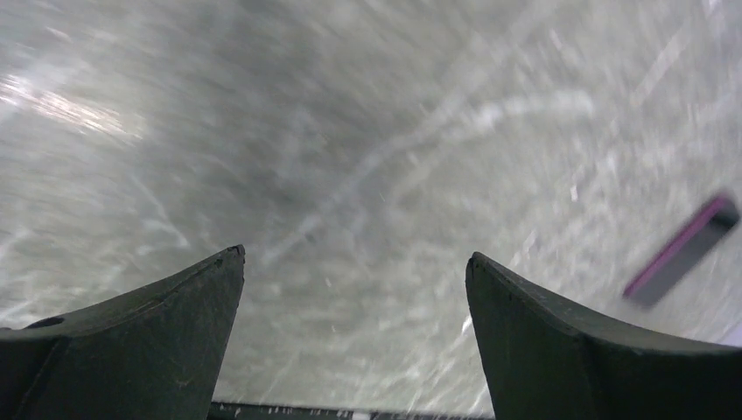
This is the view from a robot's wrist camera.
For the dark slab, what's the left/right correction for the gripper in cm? right by 34.7
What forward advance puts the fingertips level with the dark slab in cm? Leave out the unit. 14.9
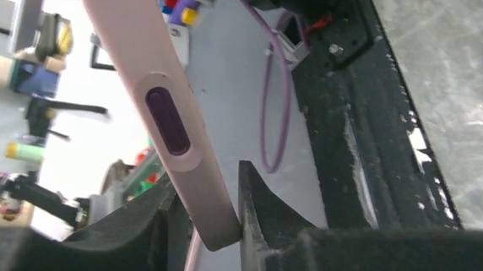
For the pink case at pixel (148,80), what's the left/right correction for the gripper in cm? left by 1.2
